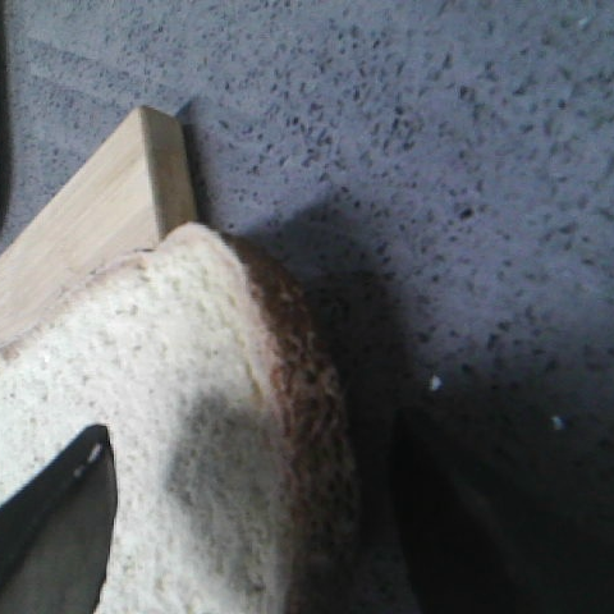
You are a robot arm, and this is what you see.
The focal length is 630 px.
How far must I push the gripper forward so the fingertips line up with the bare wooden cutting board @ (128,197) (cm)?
10 centimeters.

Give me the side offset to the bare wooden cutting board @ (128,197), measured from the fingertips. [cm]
4 centimeters left.

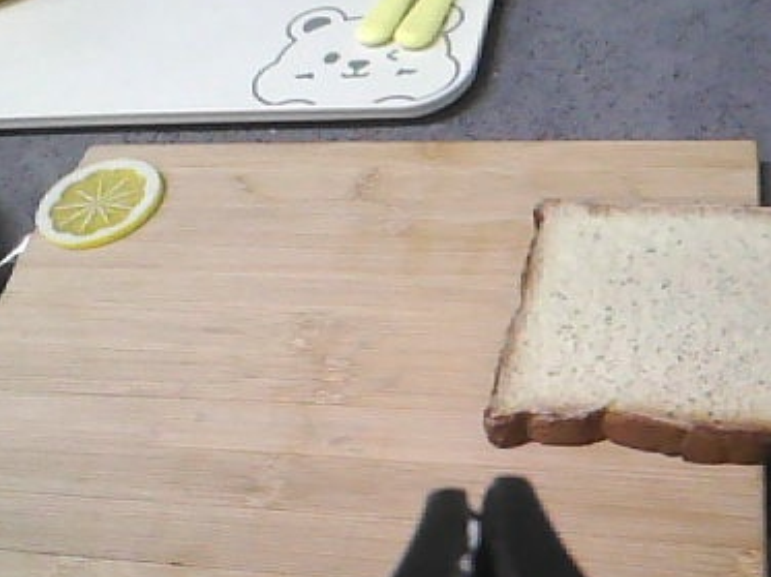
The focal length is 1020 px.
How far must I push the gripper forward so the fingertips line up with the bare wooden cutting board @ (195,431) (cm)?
24 centimeters.

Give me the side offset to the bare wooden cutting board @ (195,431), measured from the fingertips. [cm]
11 centimeters left.

